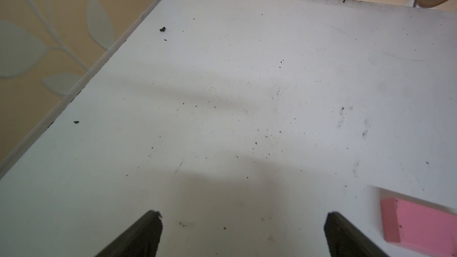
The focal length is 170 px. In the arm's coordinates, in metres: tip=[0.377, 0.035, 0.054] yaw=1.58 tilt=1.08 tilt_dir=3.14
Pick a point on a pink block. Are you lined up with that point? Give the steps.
Pink block: at (434, 233)
Going straight down, the gripper lands at: (242, 227)
Gap right in the image ≈ 0.133 m
Gap up in the image ≈ -0.004 m
Image right, in the arm's axes = (cos(yaw), sin(yaw)) = (cos(1.58), sin(1.58)) = (-0.009, 1.000)
Image up, in the arm's axes = (-sin(yaw), cos(yaw)) = (-1.000, -0.009)
Move = gap right · image right + gap up · image up = 0.133 · (-0.009, 1.000) + (-0.004) · (-1.000, -0.009) = (0.003, 0.133) m
Goal = tip + move = (0.377, 0.035) + (0.003, 0.133) = (0.380, 0.168) m
Distance to move = √(0.003² + 0.133²) = 0.133 m
Lined up (within 0.02 m)? 0.133 ≥ 0.02, so no
